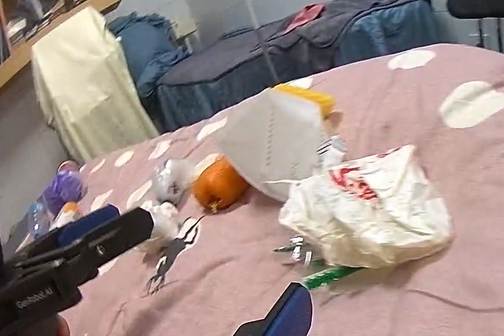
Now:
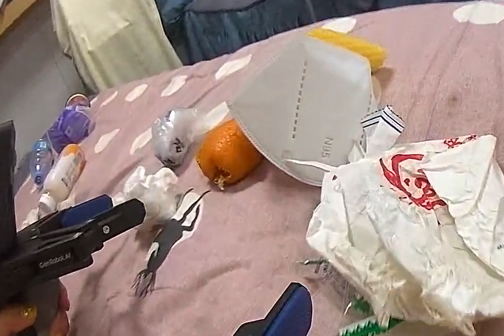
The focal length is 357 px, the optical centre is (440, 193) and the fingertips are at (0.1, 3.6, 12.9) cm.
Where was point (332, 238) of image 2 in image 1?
[296, 217]
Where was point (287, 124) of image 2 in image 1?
[262, 156]
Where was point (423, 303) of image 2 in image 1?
[358, 249]
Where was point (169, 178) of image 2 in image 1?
[171, 210]
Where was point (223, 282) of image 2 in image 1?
[220, 271]
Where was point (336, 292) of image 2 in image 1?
[306, 269]
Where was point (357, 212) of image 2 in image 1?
[314, 202]
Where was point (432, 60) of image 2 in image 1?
[370, 101]
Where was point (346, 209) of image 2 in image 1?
[306, 200]
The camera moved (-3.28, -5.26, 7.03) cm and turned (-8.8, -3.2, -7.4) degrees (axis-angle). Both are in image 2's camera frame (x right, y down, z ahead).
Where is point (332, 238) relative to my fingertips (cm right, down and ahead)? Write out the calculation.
Same point in image 1: (296, 217)
Lens distortion: small
With the camera's turn undone = (296, 217) rotated by (8.8, 3.2, 7.4) degrees = (320, 145)
Parallax in y = 145 - 238 = -93 px
Pixels from centre = 145 - 193 = -48 px
Depth = (focal length * move down - pixels from centre * move ahead) / parallax = (357 * (-5.26) - (-48) * 7.03) / (-93) = (-1877.82 - (-337.44)) / (-93) = -1540.38 / (-93) = 16.6 cm
Right of the camera ~ -5.2 cm
Down from the camera ~ 2.2 cm
Offset = (right, down, depth) - fingertips = (-5.2, 2.2, 16.6) - (0.1, 3.6, 12.9) = (-5.3, -1.4, 3.7) cm
Is that point where the fingertips would close? no
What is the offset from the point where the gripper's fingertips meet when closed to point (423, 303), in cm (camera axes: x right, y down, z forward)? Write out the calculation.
Same point in image 1: (358, 249)
Lens distortion: small
With the camera's turn undone = (358, 249) rotated by (8.8, 3.2, 7.4) degrees = (377, 184)
Parallax in y = 184 - 303 = -119 px
Pixels from centre = 184 - 193 = -9 px
Depth = (focal length * move down - pixels from centre * move ahead) / parallax = (357 * (-5.26) - (-9) * 7.03) / (-119) = (-1877.82 - (-63.27)) / (-119) = -1814.55 / (-119) = 15.2 cm
Right of the camera ~ -0.7 cm
Down from the camera ~ 4.9 cm
Offset = (right, down, depth) - fingertips = (-0.7, 4.9, 15.2) - (0.1, 3.6, 12.9) = (-0.8, 1.3, 2.3) cm
Is that point where the fingertips would close? no
